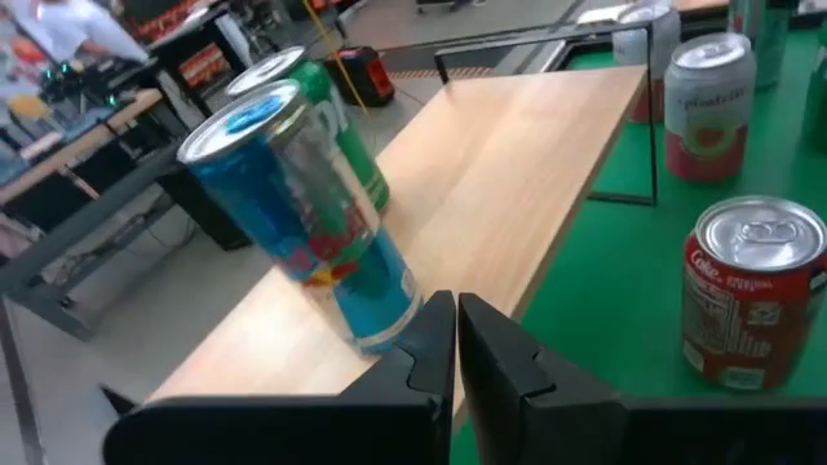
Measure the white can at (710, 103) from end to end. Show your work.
Physical span ≈ 12.8 cm
Endpoints: (710, 35), (710, 180)
Apparent span = 180 - 35 = 145 px
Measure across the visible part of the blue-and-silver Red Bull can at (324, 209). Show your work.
Physical span ≈ 4.8 cm
Endpoints: (272, 256), (357, 181)
Apparent span = √((357 - 272)² + (256 - 181)²) = 113 px
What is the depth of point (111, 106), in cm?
231.3
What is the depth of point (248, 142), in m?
0.146
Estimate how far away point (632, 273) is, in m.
0.366
